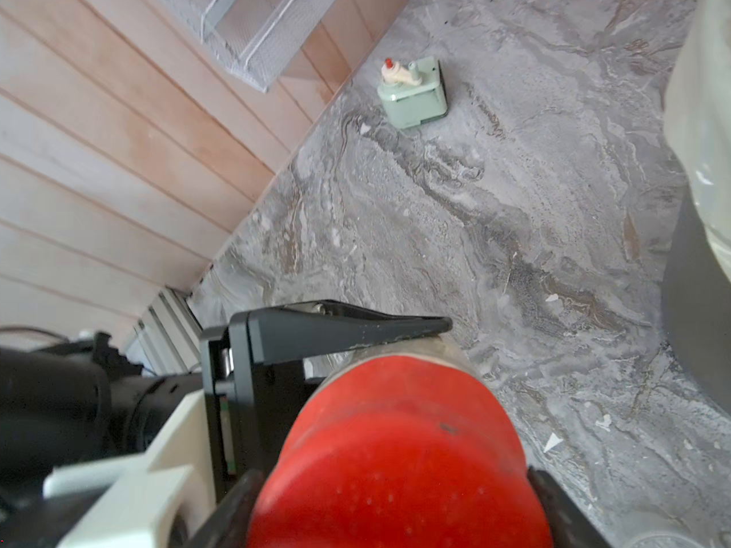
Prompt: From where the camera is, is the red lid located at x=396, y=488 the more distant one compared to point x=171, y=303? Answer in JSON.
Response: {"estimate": false}

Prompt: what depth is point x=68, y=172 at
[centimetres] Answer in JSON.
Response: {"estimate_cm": 57.7}

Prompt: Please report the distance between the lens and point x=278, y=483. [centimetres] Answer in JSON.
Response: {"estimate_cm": 7.6}

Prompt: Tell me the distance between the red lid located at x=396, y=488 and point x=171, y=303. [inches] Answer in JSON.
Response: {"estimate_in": 28.4}

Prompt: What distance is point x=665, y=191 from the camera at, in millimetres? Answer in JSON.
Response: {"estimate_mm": 365}

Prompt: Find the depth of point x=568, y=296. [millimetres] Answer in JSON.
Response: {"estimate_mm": 379}

